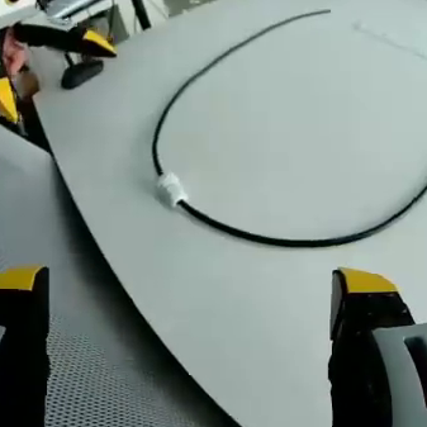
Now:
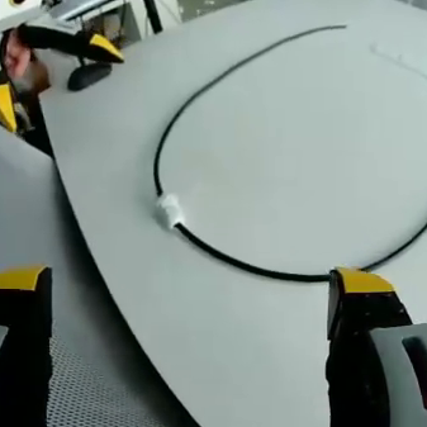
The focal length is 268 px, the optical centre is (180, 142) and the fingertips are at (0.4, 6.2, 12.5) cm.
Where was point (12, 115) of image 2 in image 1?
[12, 106]
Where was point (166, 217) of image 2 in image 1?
[168, 196]
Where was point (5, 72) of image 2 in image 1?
[3, 68]
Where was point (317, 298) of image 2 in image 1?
[319, 263]
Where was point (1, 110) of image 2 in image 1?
[2, 102]
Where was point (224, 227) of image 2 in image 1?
[225, 200]
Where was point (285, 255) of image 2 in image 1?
[285, 222]
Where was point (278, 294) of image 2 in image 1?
[281, 262]
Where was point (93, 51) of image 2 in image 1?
[86, 46]
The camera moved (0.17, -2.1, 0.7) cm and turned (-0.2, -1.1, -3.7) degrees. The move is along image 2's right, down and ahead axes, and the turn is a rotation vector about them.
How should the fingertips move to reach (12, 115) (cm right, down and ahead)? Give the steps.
In image 1: (12, 106)
Lens distortion: too large to triangulate
Depth ≈ 20.5 cm
Right of the camera ≈ -15.1 cm
Down from the camera ≈ -2.4 cm
From the fingertips = (right, down, depth) - fingertips = (-15.1, -2.4, 20.5) - (0.4, 6.2, 12.5) = (-15.5, -8.6, 8.0) cm
Between the fingers? no
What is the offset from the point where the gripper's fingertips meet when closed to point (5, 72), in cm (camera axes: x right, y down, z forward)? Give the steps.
In image 1: (3, 68)
Lens distortion: too large to triangulate
Depth ≈ 21.7 cm
Right of the camera ≈ -17.3 cm
Down from the camera ≈ -6.9 cm
From the fingertips = (right, down, depth) - fingertips = (-17.3, -6.9, 21.7) - (0.4, 6.2, 12.5) = (-17.7, -13.1, 9.2) cm
Between the fingers? no
